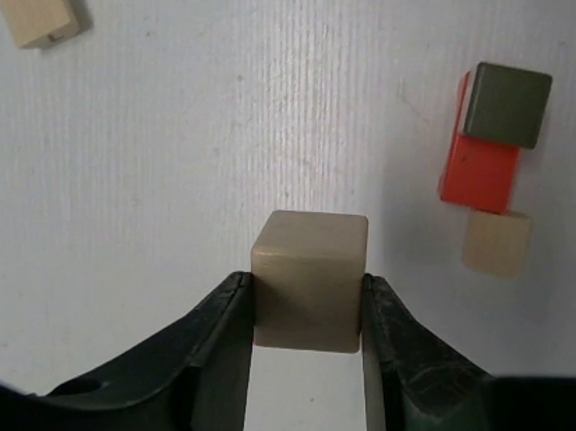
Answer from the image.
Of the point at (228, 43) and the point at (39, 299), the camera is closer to the point at (228, 43).
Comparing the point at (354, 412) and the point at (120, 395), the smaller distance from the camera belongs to the point at (120, 395).
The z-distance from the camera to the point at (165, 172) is 0.304 metres.
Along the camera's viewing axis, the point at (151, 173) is 0.306 metres out.
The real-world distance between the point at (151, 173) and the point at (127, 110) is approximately 0.036 metres.
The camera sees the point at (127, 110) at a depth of 0.303 metres.
